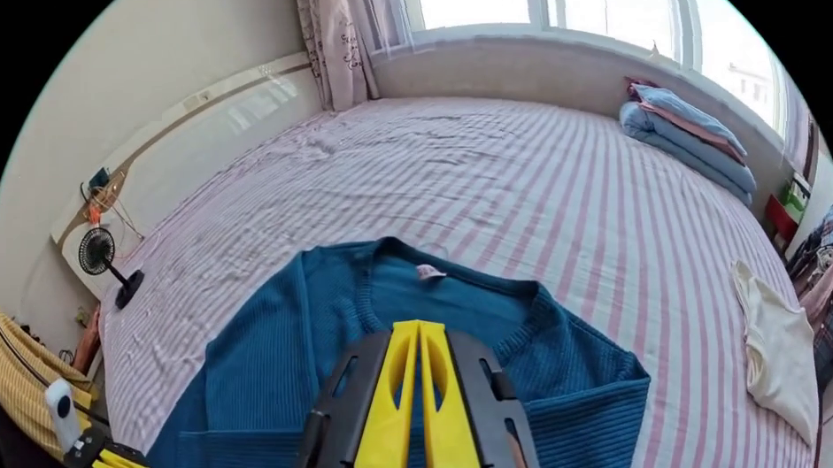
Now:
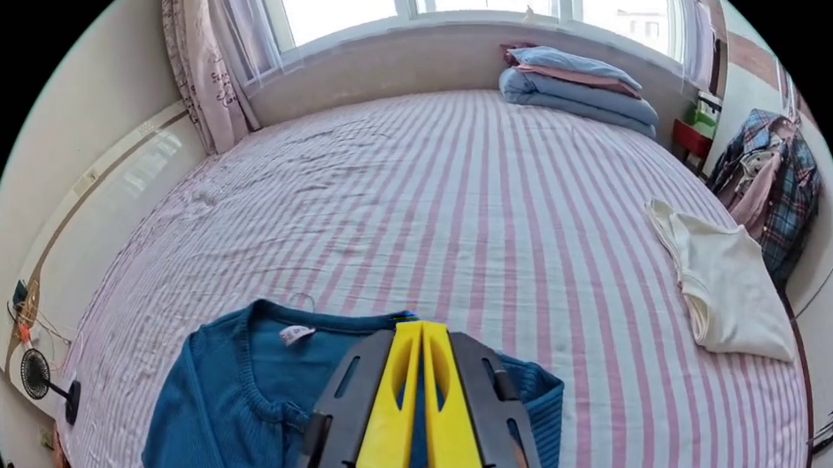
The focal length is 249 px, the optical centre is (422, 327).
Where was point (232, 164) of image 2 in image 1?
[351, 122]
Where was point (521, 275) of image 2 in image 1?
[628, 285]
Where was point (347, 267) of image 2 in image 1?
[480, 234]
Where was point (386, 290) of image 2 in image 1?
[515, 262]
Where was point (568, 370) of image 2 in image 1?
[654, 370]
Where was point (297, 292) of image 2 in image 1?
[430, 241]
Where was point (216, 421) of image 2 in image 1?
[319, 329]
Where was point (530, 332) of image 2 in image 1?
[630, 331]
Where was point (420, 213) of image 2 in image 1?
[548, 208]
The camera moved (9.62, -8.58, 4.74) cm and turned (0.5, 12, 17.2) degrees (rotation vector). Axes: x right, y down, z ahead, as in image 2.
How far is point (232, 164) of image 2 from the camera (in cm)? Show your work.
Match in image 1: (351, 122)
Lens distortion: too large to triangulate
Depth by eye ≈ 114.4 cm
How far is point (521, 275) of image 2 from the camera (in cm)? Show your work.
Match in image 1: (628, 285)
Lens distortion: too large to triangulate
Depth by eye ≈ 38.2 cm
